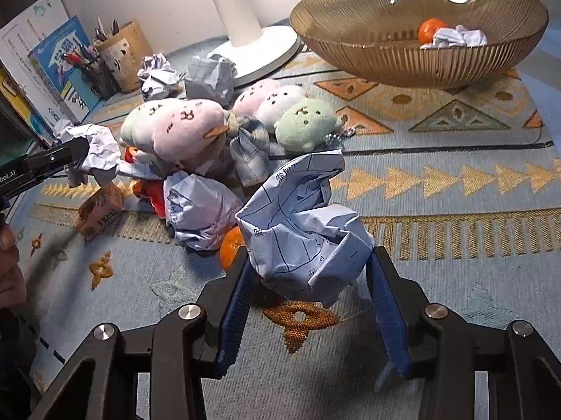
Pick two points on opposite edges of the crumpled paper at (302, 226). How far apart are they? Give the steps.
Actual size ≈ 5.8 cm
Opposite edges: (280, 167), (332, 304)
Size in the image = √((332 - 280)² + (304 - 167)²) = 147 px
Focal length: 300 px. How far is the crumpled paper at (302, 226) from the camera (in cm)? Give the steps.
Depth = focal length · actual size / size in the image = 300 · 5.8 / 147 = 11.8 cm
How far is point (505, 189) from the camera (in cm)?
17.0
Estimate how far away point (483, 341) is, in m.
0.06
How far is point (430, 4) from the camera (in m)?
0.33
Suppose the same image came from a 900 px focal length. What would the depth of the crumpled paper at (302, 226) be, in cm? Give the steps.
Depth = focal length · actual size / size in the image = 900 · 5.8 / 147 = 35.5 cm
